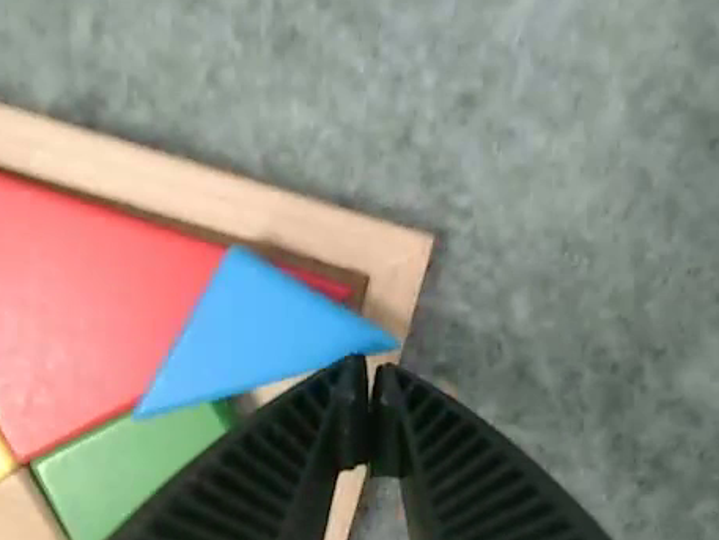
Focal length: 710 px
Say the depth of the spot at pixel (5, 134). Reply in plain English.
The camera is separated from the spot at pixel (5, 134) by 13.3 cm.
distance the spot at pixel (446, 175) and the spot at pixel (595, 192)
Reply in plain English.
Measured in 3D, the distance from the spot at pixel (446, 175) to the spot at pixel (595, 192) is 3.1 cm.
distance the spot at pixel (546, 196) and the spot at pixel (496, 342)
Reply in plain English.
The estimated distance from the spot at pixel (496, 342) to the spot at pixel (546, 196) is 3.2 cm.
